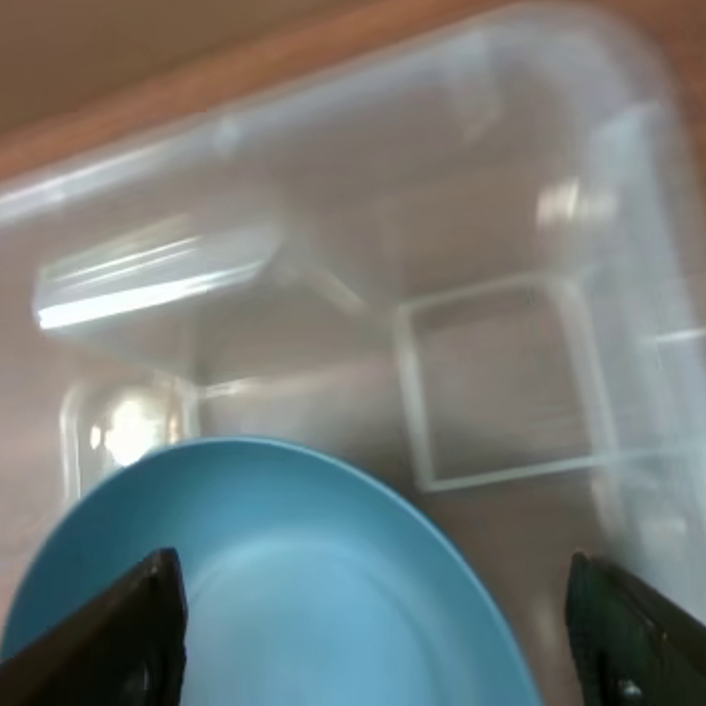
Prompt: Image-frame direction for moving the container at column 512, row 356 into line with the gripper: left or right?
Response: left

Prompt: On screen, must the blue bowl at column 343, row 608 move down or up to reach the container at column 512, row 356?
Response: up

Prompt: For the container at column 512, row 356, the stationary target, which direction must the blue bowl at column 343, row 608 be moved horizontally in the image?
Response: right

